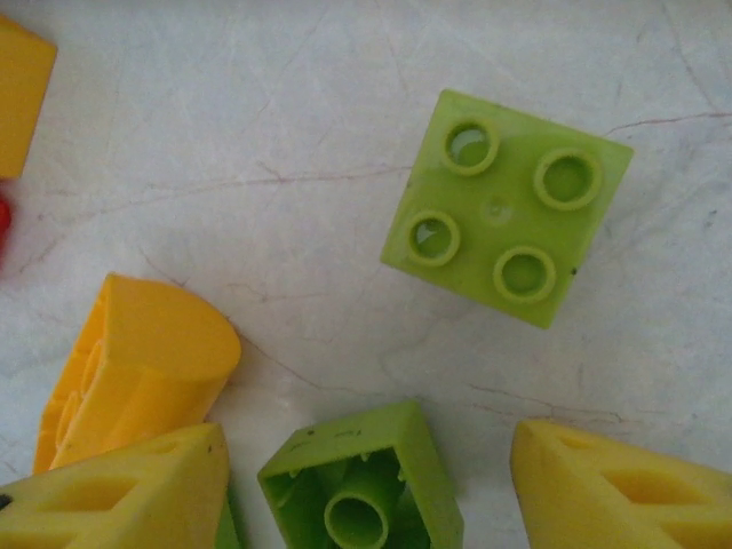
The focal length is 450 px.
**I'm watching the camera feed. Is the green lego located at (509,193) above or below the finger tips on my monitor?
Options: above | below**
above

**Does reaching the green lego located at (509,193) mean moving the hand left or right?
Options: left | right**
right

